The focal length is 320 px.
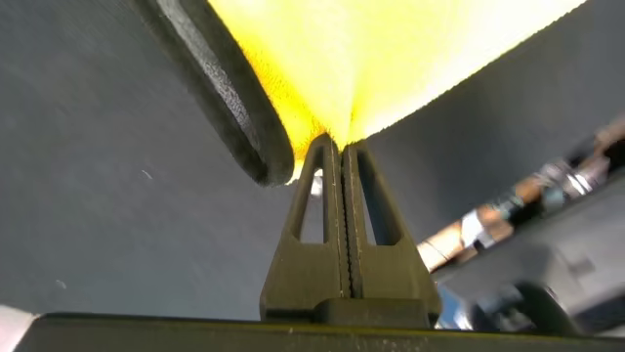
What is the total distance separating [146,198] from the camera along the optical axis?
20.4cm

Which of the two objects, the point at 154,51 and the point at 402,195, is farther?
the point at 402,195

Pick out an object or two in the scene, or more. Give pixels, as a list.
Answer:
- yellow towel [392,49]

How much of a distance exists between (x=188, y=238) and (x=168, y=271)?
0.127ft

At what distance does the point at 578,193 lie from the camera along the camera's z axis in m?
0.269

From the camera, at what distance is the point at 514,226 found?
0.924ft

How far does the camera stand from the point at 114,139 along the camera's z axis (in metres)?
0.178

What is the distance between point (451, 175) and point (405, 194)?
0.120ft

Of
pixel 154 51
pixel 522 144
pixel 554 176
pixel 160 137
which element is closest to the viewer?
pixel 154 51

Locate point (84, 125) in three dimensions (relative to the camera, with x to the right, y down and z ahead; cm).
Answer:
(-12.2, -2.7, 17.1)

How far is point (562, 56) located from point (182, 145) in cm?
24.0

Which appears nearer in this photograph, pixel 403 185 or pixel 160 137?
pixel 160 137

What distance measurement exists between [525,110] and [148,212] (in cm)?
26.4

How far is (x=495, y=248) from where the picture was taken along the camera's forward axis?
0.295 m

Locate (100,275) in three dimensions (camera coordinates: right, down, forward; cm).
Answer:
(-15.4, 7.5, 23.4)

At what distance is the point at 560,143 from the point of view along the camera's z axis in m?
0.235

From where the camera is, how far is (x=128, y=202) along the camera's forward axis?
7.99 inches

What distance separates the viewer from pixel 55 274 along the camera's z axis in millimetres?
226
